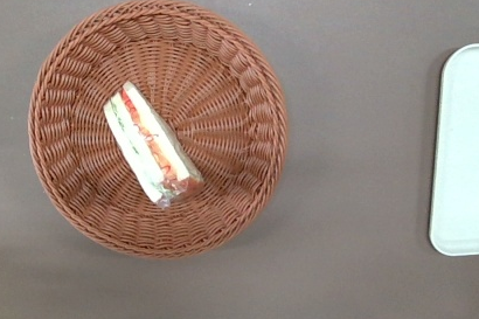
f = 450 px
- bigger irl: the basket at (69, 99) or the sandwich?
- the basket
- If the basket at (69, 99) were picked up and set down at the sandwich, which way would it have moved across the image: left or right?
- right
